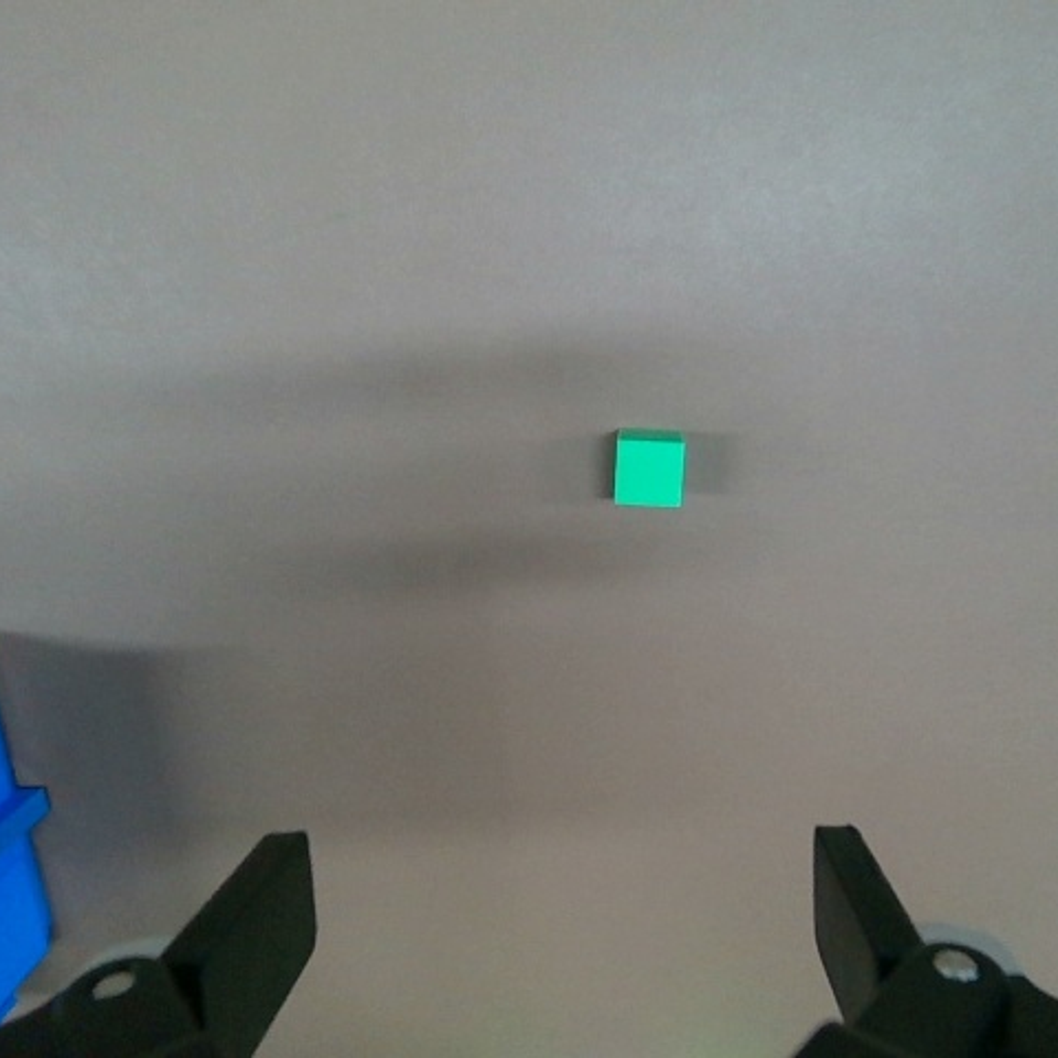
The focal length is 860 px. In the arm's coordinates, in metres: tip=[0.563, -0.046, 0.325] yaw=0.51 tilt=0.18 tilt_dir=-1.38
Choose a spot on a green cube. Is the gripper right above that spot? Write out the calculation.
Green cube: pixel (646, 452)
Going straight down, the gripper lands at: (625, 484)
Offset right in the image: about 0.012 m
Offset up in the image: about 0.016 m
Image right, in the arm's axes = (cos(yaw), sin(yaw)) = (cos(0.51), sin(0.51)) = (0.873, 0.488)
Image up, in the arm's axes = (-sin(yaw), cos(yaw)) = (-0.488, 0.873)
Move = offset right * image right + offset up * image up = 0.012 * (0.873, 0.488) + 0.016 * (-0.488, 0.873) = (0.003, 0.020) m
Goal = tip + move = (0.563, -0.046) + (0.003, 0.020) = (0.566, -0.026) m
Distance to move = sqrt(0.003^2 + 0.020^2) = 0.02022 m
Lined up (within 0.02 m)? 0.02022 >= 0.02, so no
